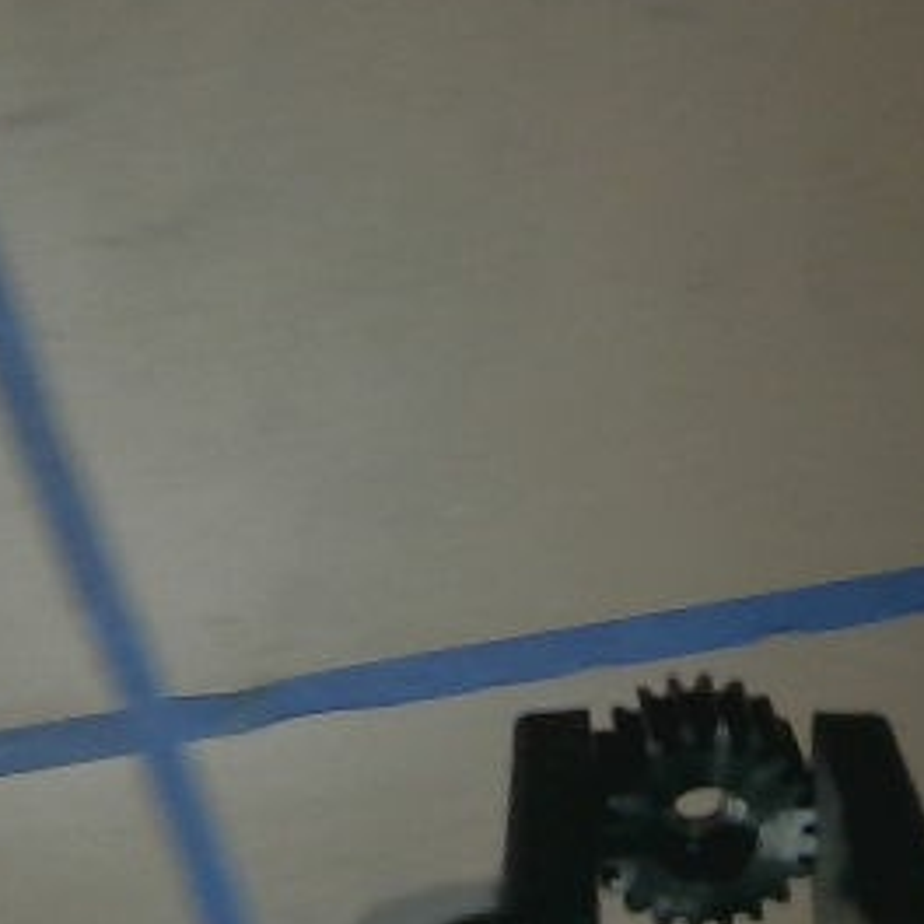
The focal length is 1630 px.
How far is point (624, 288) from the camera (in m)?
0.29
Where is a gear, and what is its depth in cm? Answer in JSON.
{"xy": [708, 799], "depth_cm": 16.6}
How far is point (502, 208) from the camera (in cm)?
28.2
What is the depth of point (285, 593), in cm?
30.6
